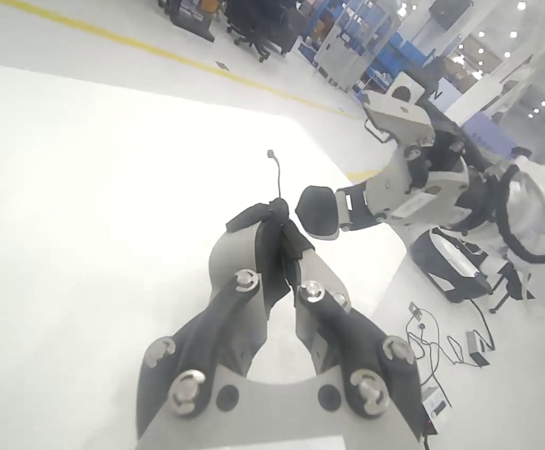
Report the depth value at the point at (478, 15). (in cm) Roughly 457.6 centimeters.
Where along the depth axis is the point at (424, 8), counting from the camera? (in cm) Roughly 482.3 centimeters.
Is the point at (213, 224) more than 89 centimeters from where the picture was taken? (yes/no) No.
